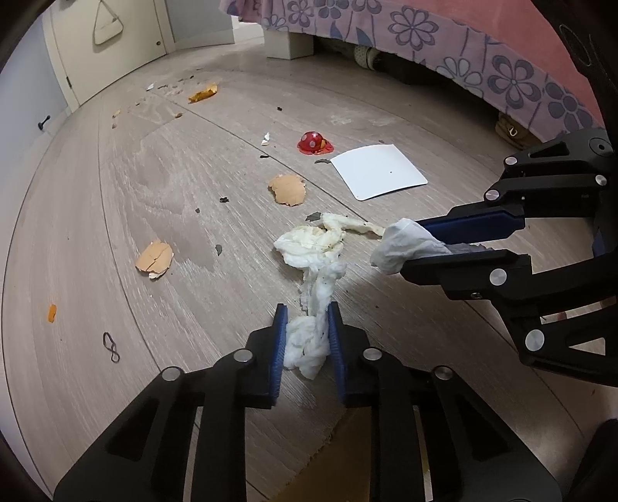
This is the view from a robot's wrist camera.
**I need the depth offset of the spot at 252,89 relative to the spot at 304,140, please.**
by 10.6 centimetres

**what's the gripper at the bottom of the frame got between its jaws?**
It has a crumpled, twisted piece of white tissue-like material between its blue-tipped jaws.

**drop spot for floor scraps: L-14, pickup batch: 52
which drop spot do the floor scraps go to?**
The floor scraps go to L-14.

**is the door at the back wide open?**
No, it looks closed.

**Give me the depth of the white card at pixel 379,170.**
About 18.8 centimetres.

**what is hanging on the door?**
A small pale bag.

